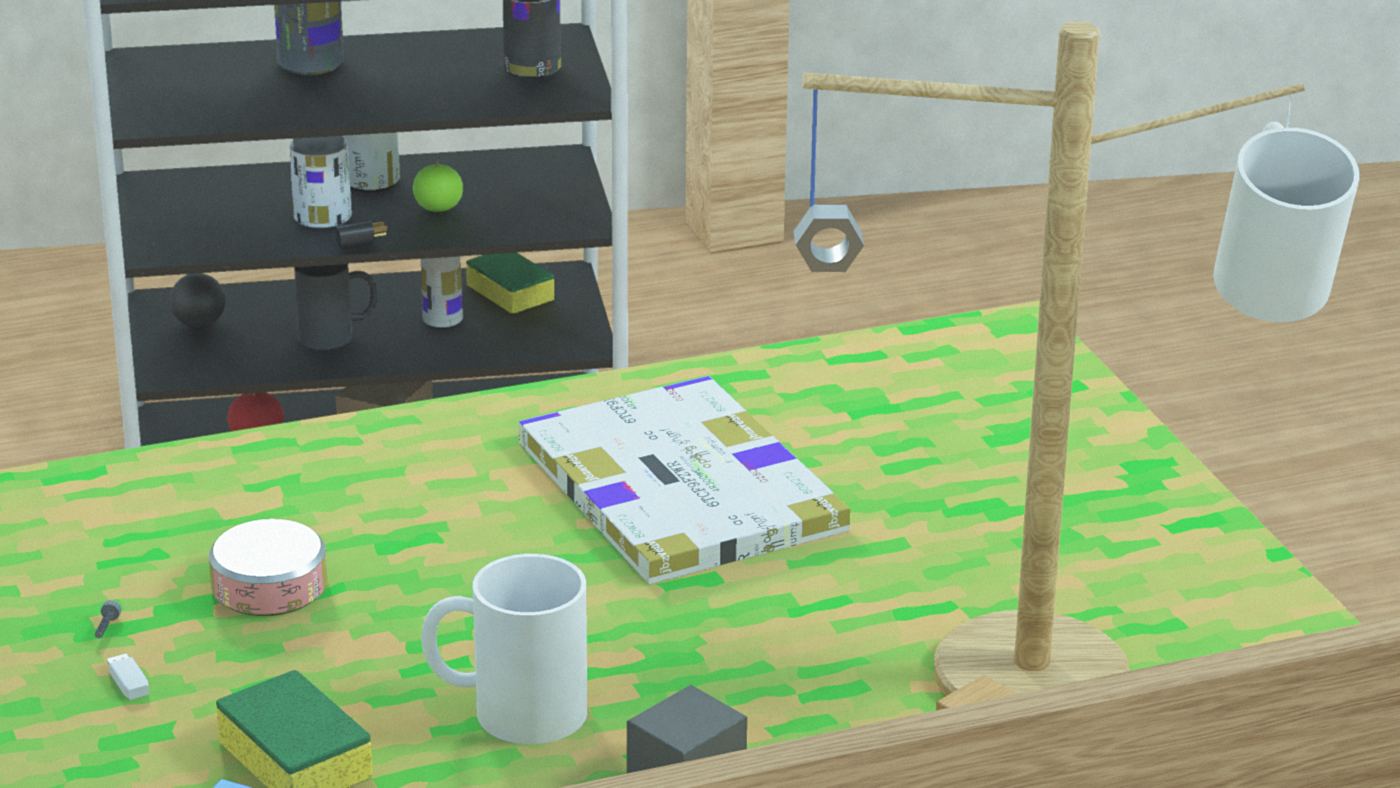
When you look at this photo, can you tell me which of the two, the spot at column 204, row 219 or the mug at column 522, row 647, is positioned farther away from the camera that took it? the spot at column 204, row 219
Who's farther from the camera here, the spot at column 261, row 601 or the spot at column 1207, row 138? Looks like the spot at column 1207, row 138.
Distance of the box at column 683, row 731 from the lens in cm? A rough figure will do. Its depth is about 201 cm.
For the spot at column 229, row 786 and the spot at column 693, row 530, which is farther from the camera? My answer is the spot at column 693, row 530.
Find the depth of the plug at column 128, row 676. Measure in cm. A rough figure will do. 212 cm or so.
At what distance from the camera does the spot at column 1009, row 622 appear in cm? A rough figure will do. Roughly 219 cm.
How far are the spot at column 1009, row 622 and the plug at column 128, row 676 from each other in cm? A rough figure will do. Approximately 62 cm.
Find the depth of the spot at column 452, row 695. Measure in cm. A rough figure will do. Roughly 213 cm from the viewpoint.
